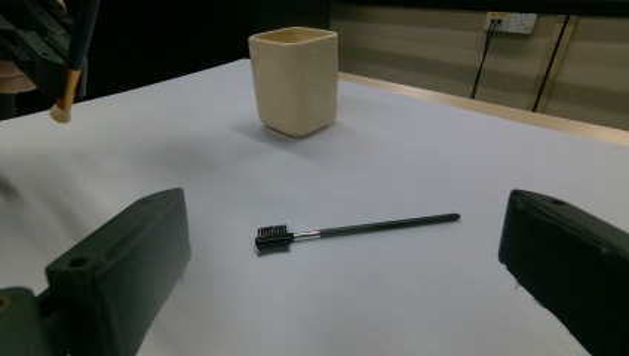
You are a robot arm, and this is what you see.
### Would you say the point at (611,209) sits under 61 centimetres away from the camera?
Yep

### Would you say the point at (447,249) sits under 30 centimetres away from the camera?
Yep

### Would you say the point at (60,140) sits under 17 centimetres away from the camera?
Nope

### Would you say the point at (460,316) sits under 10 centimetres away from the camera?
Nope

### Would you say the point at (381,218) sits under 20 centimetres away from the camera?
Nope

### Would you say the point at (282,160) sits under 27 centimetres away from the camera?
Nope

